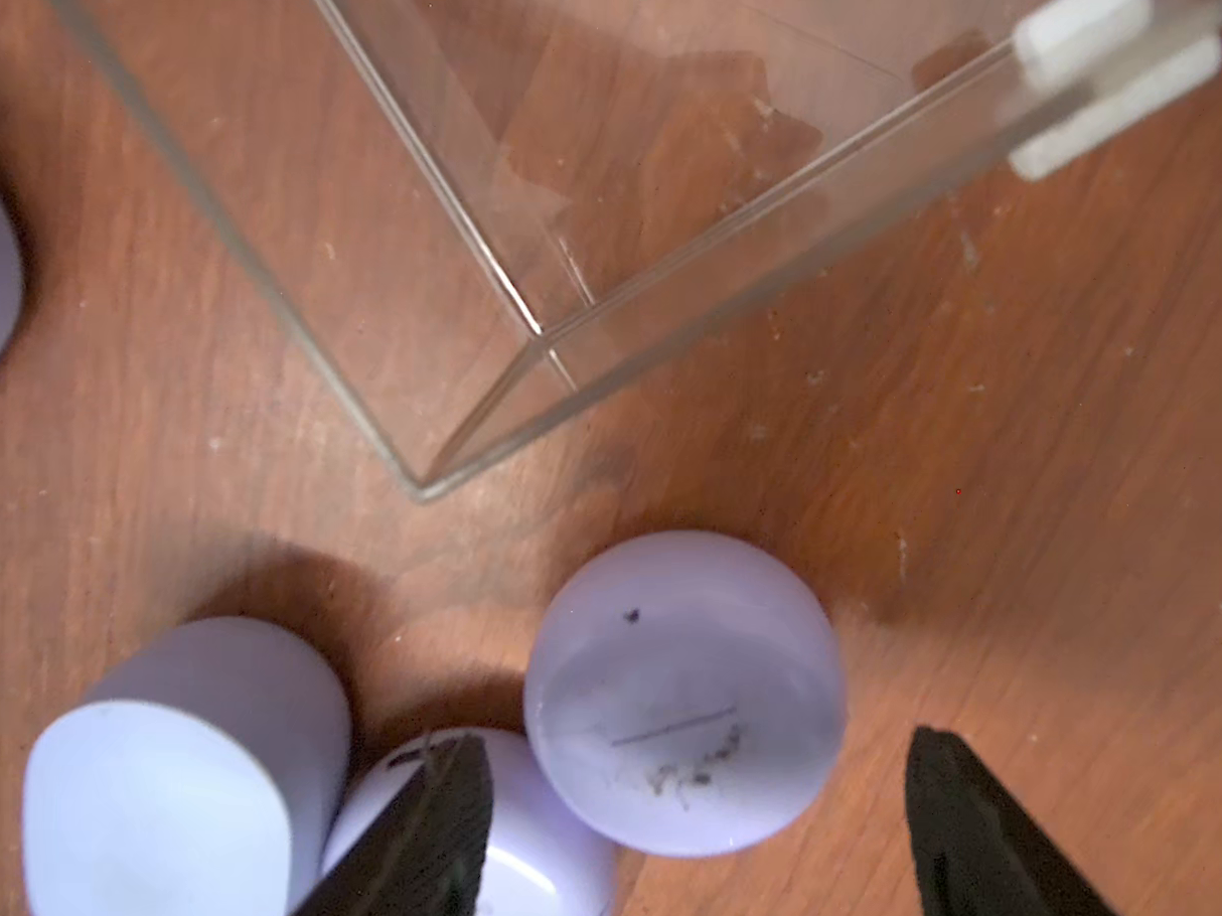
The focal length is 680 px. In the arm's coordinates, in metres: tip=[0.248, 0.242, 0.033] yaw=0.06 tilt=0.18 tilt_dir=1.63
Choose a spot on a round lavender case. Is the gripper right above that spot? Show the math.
Round lavender case: at (686, 689)
Spot straight below the gripper: (709, 778)
Gap right in the image ≈ -0.003 m
Gap up in the image ≈ 0.012 m
Image right, in the arm's axes = (cos(yaw), sin(yaw)) = (cos(0.06), sin(0.06)) = (0.998, 0.060)
Image up, in the arm's axes = (-sin(yaw), cos(yaw)) = (-0.060, 0.998)
Move = gap right × image right + gap up × image up = -0.003 × (0.998, 0.060) + 0.012 × (-0.060, 0.998) = (-0.004, 0.012) m
Target = tip + move = (0.248, 0.242) + (-0.004, 0.012) = (0.244, 0.254) m
Distance to move = √((-0.004)² + 0.012²) = 0.013 m
Lined up (within 0.02 m)? 0.013 < 0.02, so yes
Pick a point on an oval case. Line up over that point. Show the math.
Oval case: at (178, 802)
Spot straight below the gripper: (709, 778)
Gap right in the image ≈ -0.078 m
Gap up in the image ≈ -0.007 m
Image right, in the arm's axes = (cos(yaw), sin(yaw)) = (cos(0.06), sin(0.06)) = (0.998, 0.060)
Image up, in the arm's axes = (-sin(yaw), cos(yaw)) = (-0.060, 0.998)
Move = gap right × image right + gap up × image up = -0.078 × (0.998, 0.060) + (-0.007) × (-0.060, 0.998) = (-0.077, -0.012) m
Target = tip + move = (0.248, 0.242) + (-0.077, -0.012) = (0.171, 0.230) m
Distance to move = √((-0.077)² + (-0.012)²) = 0.078 m
Lined up before moving (within 0.02 m)? 0.078 ≥ 0.02, so no
